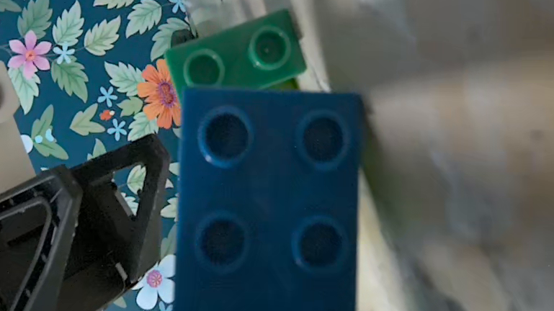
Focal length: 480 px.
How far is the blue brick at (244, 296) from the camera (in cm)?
7.7
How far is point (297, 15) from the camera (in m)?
0.111
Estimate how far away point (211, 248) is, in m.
0.080
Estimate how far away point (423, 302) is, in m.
0.090
